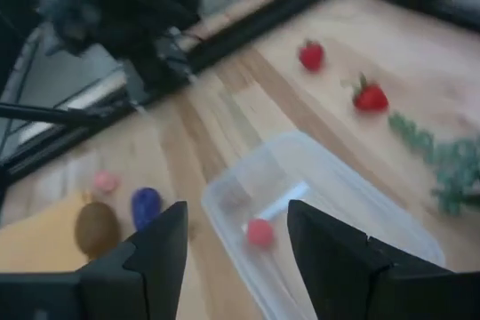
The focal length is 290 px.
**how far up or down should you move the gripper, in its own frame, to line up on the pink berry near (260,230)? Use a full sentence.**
The TCP, moving up or down in the gripper's frame to center on the pink berry near (260,230), needs to go 10.1 centimetres down.

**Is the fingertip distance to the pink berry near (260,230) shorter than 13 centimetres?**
No.

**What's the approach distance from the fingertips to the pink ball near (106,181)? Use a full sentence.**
Looking down the gripper's axis, the fingertips are behind the pink ball near (106,181) by 28.2 centimetres.

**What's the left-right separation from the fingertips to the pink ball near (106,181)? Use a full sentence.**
Seen from the wrist camera, the pink ball near (106,181) is offset from the fingertips by 16.2 centimetres left.

